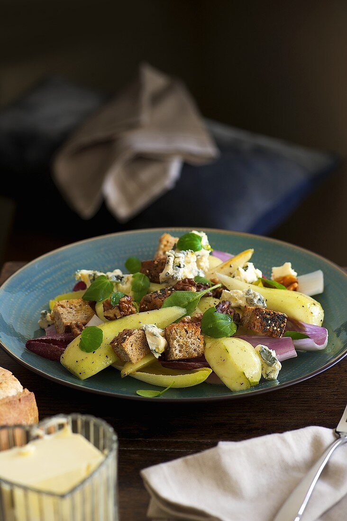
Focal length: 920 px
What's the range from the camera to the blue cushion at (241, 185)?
1338 mm

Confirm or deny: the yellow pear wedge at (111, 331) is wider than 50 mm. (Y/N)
N

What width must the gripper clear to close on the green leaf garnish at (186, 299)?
18 mm

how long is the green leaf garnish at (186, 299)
48 mm

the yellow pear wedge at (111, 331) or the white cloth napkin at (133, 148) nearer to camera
the yellow pear wedge

